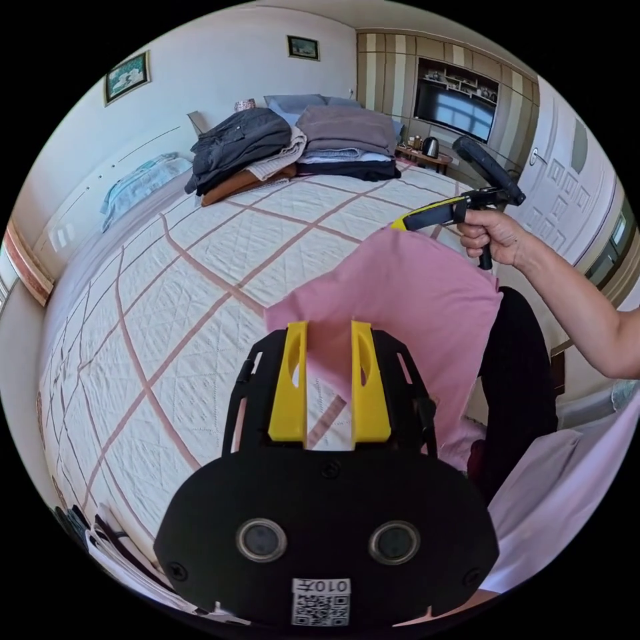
Guess how far the spot at (249, 212) is from the lens. (Unit: inches)
15.1
Of the spot at (212, 440) and the spot at (363, 232), which lies nearer to the camera?
spot at (212, 440)
How far off is the spot at (340, 442) from the spot at (204, 194) (inches)?
27.0
I'd like the distance from the camera to the spot at (281, 223). (Unit: inches)
13.5
Camera distance of the spot at (340, 442) (inches)?
6.6
From where this photo was taken, how far away is the spot at (303, 191) (inches)?
16.7
